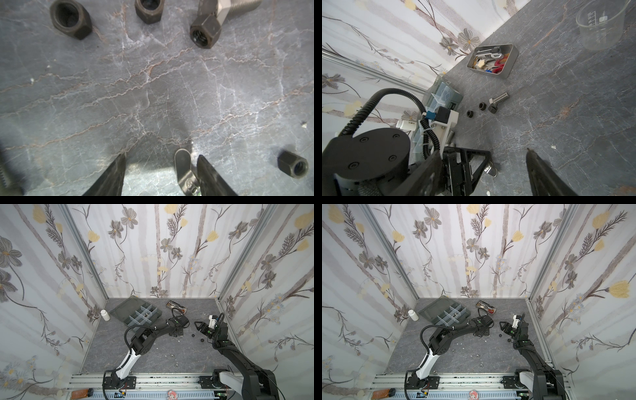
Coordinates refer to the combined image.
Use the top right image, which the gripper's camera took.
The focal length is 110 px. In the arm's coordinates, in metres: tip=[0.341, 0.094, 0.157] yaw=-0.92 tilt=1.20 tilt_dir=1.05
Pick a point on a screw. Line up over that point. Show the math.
Screw: at (499, 99)
Where the gripper would land: (545, 162)
Gap right in the image: about -0.065 m
Gap up in the image: about 0.131 m
Image right, in the arm's axes = (cos(yaw), sin(yaw)) = (cos(-0.92), sin(-0.92)) = (0.606, -0.796)
Image up, in the arm's axes = (-sin(yaw), cos(yaw)) = (0.796, 0.606)
Move = gap right * image right + gap up * image up = -0.065 * (0.606, -0.796) + 0.131 * (0.796, 0.606) = (0.065, 0.131) m
Goal = tip + move = (0.341, 0.094) + (0.065, 0.131) = (0.406, 0.225) m
Distance to move = sqrt(0.065^2 + 0.131^2) = 0.146 m
Lined up already (within 0.02 m)? 0.146 >= 0.02, so no
